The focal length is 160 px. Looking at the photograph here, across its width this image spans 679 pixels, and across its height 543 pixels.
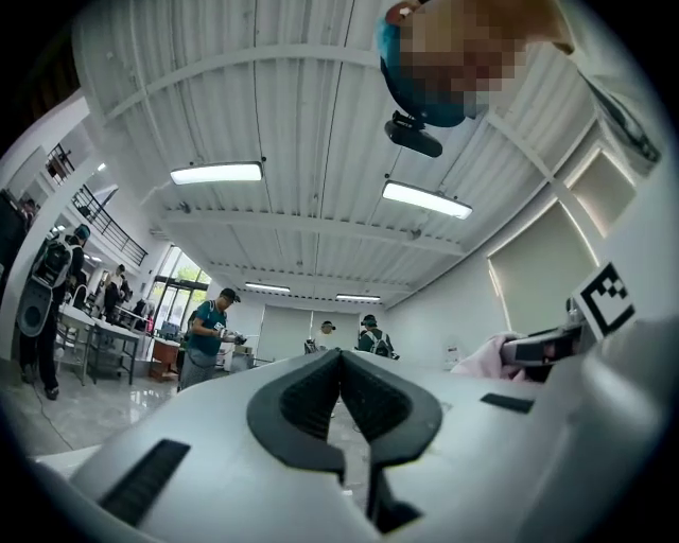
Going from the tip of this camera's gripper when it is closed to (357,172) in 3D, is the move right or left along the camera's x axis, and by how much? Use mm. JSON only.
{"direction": "right", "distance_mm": 214}

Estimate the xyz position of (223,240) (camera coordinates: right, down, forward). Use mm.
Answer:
(-2337, -609, 2833)

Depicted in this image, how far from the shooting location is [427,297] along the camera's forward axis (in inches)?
148.77

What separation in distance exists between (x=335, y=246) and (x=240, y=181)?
73.86 inches

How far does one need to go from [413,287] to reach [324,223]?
10.160ft

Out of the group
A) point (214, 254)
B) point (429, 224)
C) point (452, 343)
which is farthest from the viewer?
point (214, 254)

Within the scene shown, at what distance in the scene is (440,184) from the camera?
1.529m

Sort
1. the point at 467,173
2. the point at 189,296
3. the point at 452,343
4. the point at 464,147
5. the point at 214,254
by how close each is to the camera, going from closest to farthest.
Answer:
the point at 464,147
the point at 467,173
the point at 452,343
the point at 214,254
the point at 189,296

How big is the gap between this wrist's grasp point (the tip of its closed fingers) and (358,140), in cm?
184.4

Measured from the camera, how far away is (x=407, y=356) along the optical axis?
12.928 ft

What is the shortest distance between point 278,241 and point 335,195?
1.458m

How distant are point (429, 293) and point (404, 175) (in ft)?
10.216

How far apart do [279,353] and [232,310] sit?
216.8cm

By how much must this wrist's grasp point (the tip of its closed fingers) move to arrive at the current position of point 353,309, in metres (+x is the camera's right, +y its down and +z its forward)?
(0.557, 1.326, 5.370)

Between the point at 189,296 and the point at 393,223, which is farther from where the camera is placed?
the point at 189,296

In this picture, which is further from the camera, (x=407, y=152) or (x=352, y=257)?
(x=352, y=257)

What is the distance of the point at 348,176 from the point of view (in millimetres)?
1720

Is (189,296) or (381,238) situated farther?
(189,296)

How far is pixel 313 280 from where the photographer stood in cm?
403.1

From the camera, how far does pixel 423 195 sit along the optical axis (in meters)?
1.497

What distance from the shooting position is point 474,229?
2241 mm

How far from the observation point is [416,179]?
5.448ft

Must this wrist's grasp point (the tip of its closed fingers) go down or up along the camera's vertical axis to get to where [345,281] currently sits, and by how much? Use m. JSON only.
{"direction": "down", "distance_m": 0.253}

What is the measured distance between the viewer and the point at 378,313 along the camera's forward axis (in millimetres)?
5454

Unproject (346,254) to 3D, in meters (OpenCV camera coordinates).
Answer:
(0.173, -0.318, 3.158)

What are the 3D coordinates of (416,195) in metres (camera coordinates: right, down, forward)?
(0.836, -0.791, 1.507)

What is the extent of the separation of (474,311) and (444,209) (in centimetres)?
211.3
